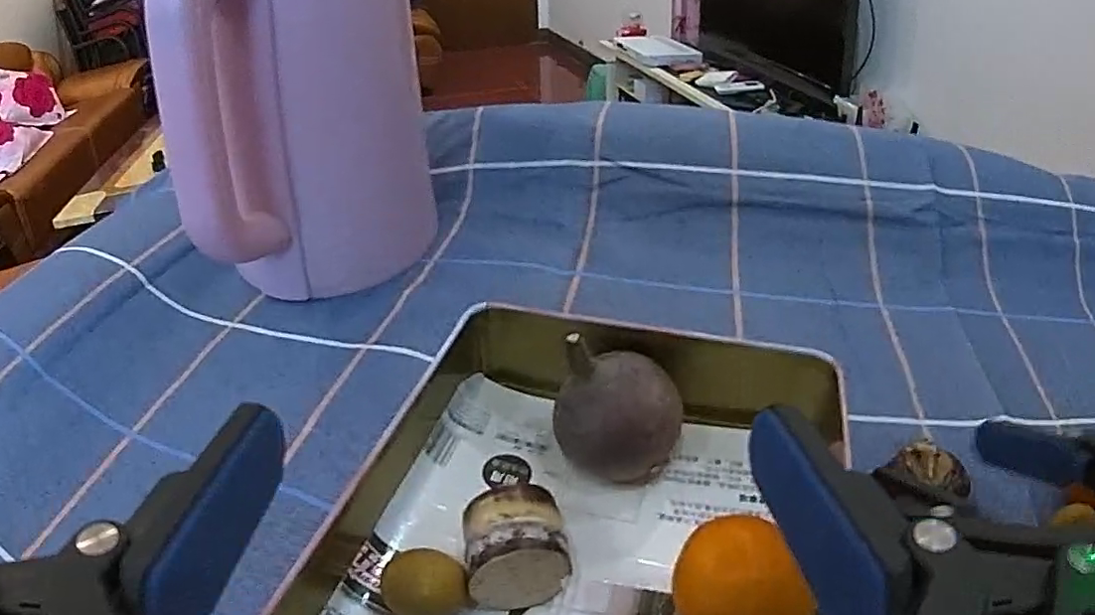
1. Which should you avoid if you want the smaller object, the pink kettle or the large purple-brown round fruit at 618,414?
The pink kettle
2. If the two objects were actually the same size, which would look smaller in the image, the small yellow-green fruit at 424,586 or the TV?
The TV
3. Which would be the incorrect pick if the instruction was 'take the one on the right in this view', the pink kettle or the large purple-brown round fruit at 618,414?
The pink kettle
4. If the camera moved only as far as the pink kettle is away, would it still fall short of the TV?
Yes
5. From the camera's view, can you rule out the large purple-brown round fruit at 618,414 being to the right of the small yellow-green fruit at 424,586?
No
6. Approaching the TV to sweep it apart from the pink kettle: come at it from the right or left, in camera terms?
Left
